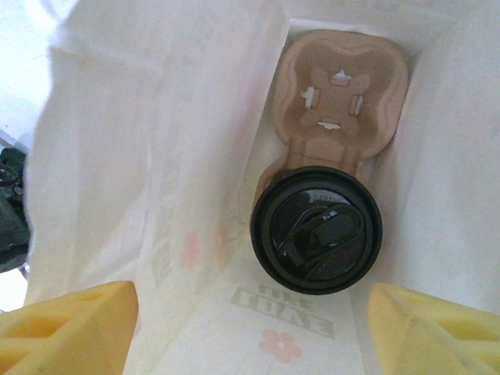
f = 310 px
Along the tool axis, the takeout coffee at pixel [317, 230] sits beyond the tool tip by 9 cm.
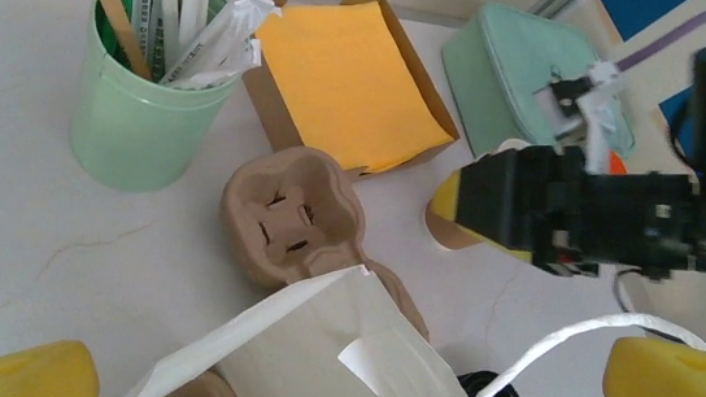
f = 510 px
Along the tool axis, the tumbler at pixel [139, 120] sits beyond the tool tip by 25 cm.
